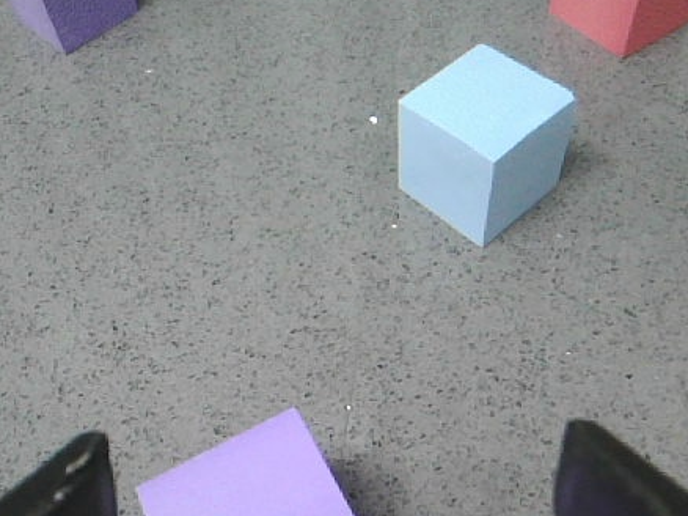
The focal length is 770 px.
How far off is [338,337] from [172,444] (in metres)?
0.089

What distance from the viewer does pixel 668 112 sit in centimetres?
43.8

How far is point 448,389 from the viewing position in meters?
0.343

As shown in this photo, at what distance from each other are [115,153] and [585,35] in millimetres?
292

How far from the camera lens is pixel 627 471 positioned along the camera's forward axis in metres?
0.093

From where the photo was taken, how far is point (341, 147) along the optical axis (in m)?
0.439

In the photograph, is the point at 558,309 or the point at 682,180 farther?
the point at 682,180

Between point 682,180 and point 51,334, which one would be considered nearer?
point 51,334

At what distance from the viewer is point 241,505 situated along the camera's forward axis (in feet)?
0.841

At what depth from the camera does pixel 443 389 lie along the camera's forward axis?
343 millimetres

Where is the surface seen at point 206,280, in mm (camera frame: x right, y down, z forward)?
(-69, 11, 388)

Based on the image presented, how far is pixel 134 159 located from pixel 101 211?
0.040 m

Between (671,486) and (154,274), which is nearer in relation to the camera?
(671,486)

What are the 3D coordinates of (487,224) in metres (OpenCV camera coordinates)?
(0.070, -0.016, 0.378)

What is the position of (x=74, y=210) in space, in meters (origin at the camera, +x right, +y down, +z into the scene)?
(-0.147, -0.026, 0.423)

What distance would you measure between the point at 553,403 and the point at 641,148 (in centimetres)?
16.5

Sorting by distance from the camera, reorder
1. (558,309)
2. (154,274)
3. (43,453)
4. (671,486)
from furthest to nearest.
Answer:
1. (154,274)
2. (558,309)
3. (43,453)
4. (671,486)

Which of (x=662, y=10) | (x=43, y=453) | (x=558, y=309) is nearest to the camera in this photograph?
(x=43, y=453)

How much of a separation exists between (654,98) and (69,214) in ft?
1.091

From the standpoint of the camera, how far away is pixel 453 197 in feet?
1.258

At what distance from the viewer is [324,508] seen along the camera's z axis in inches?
9.99

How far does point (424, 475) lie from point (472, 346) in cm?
6.6

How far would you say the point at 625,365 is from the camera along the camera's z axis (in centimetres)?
34.4
